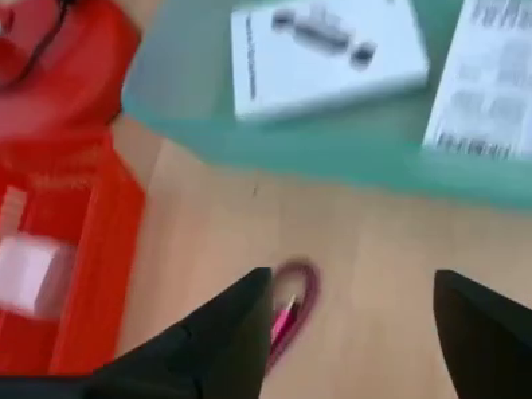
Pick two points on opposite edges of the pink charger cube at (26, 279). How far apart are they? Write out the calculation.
True size: about 4.1 cm
Edges: (18, 313), (37, 237)
Apparent size = sqrt((37 - 18)^2 + (313 - 237)^2) = 78 px
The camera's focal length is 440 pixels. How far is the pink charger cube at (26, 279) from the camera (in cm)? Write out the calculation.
Depth = focal length * true size / apparent size = 440 * 4.1 / 78 = 23.1 cm
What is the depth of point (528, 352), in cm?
6.4
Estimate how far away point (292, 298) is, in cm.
23.1
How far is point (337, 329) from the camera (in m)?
0.220
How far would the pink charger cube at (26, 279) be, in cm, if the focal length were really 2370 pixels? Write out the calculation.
Depth = focal length * true size / apparent size = 2370 * 4.1 / 78 = 124.6 cm
